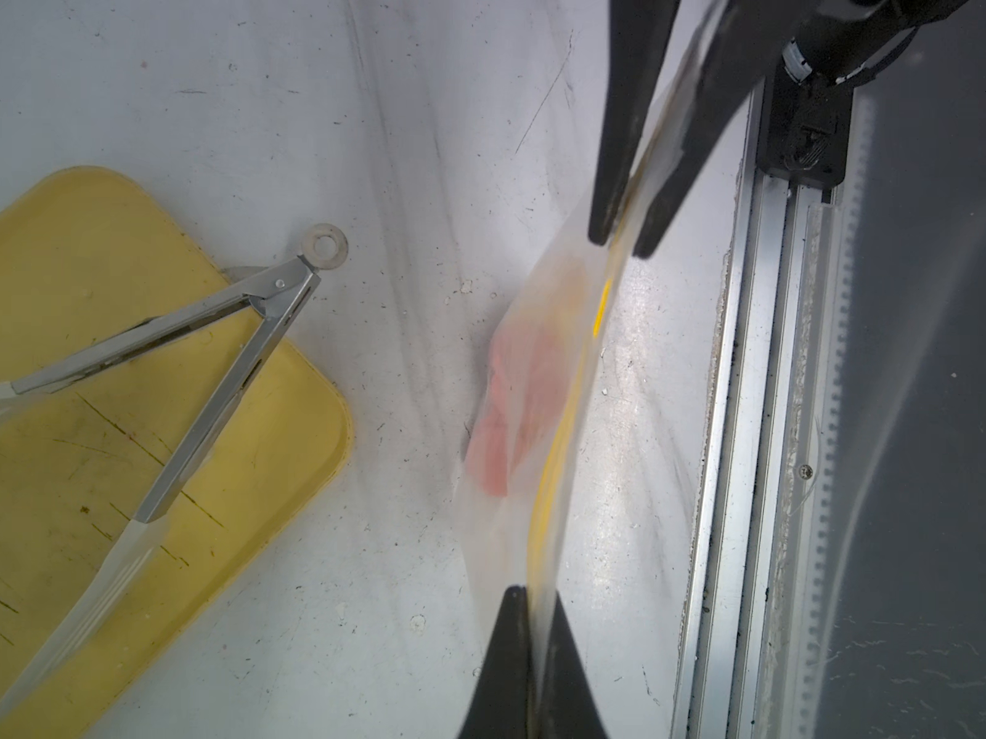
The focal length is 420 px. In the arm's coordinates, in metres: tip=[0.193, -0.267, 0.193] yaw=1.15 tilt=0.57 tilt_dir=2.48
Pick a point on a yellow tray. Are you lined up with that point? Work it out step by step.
Yellow tray: at (83, 260)
Going straight down, the gripper lands at: (481, 479)
Error right in the image ≈ -0.223 m
Error up in the image ≈ 0.121 m
Image right, in the arm's axes = (cos(yaw), sin(yaw)) = (cos(1.15), sin(1.15)) = (0.408, 0.913)
Image up, in the arm's axes = (-sin(yaw), cos(yaw)) = (-0.913, 0.408)
Move = error right × image right + error up × image up = -0.223 × (0.408, 0.913) + 0.121 × (-0.913, 0.408) = (-0.201, -0.154) m
Goal = tip + move = (0.193, -0.267) + (-0.201, -0.154) = (-0.008, -0.421) m
Length of the move = √((-0.201)² + (-0.154)²) = 0.253 m
Lined up (within 0.02 m)? 0.253 ≥ 0.02, so no
